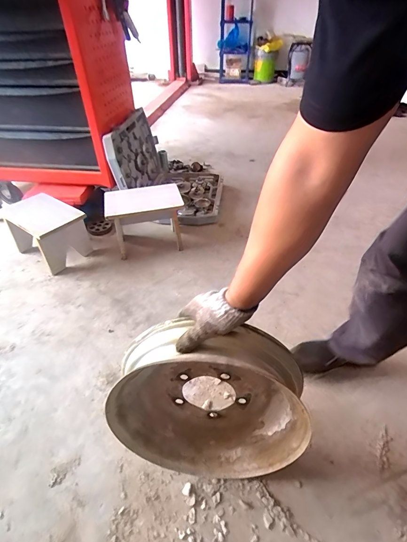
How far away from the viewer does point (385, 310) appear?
553 mm

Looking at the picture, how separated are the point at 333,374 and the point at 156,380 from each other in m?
0.525

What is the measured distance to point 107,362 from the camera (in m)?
0.907

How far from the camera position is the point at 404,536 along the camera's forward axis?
596 mm

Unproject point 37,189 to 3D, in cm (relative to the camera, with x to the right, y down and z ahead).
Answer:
(-83.4, -40.7, 152.6)

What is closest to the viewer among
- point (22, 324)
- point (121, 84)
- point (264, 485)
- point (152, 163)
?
point (264, 485)

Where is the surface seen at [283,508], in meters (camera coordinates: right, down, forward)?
(0.166, 0.493, 0.630)

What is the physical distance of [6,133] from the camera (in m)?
1.226

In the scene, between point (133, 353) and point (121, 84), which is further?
point (121, 84)

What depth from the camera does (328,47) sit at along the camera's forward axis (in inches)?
9.65

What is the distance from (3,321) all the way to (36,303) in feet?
0.366

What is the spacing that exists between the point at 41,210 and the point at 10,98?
0.456 meters

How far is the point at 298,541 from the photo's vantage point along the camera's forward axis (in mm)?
591

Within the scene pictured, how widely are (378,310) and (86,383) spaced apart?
758 millimetres

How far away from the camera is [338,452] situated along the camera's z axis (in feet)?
2.356

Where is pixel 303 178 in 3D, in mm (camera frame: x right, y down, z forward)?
(113, -104, 341)

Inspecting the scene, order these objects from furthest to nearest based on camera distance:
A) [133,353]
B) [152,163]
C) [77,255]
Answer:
[152,163] > [77,255] > [133,353]

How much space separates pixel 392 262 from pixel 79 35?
1.299 meters

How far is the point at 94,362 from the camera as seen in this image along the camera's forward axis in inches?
35.77

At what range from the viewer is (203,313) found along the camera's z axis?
1.652ft

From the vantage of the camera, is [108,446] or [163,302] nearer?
[108,446]

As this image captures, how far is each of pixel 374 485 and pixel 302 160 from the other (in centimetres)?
73.0

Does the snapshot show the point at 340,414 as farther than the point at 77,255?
No
